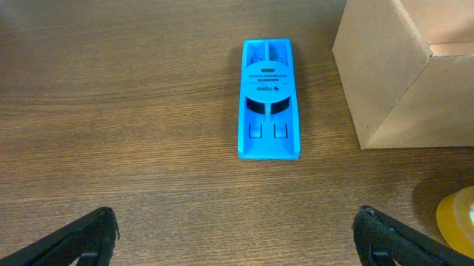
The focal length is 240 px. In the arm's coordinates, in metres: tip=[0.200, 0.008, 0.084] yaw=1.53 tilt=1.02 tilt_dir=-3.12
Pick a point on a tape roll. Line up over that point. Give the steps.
Tape roll: pixel (455, 211)
Where the gripper would land: (248, 248)
Gap right in the image ≈ 0.141 m
Gap up in the image ≈ 0.020 m
Image right, in the arm's axes = (cos(yaw), sin(yaw)) = (cos(1.53), sin(1.53)) = (0.041, 0.999)
Image up, in the arm's axes = (-sin(yaw), cos(yaw)) = (-0.999, 0.041)
Move = gap right × image right + gap up × image up = 0.141 × (0.041, 0.999) + 0.020 × (-0.999, 0.041) = (-0.014, 0.142) m
Goal = tip + move = (0.200, 0.008) + (-0.014, 0.142) = (0.186, 0.150) m
Length of the move = √((-0.014)² + 0.142²) = 0.143 m
Lined up already (within 0.02 m)? 0.143 ≥ 0.02, so no
